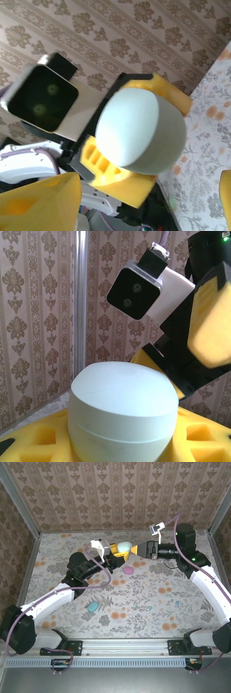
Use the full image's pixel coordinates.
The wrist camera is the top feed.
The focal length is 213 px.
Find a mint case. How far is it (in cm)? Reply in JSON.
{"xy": [140, 130], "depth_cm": 10.1}
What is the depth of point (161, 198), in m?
0.616
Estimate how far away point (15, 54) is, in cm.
64.6
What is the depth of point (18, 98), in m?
0.159
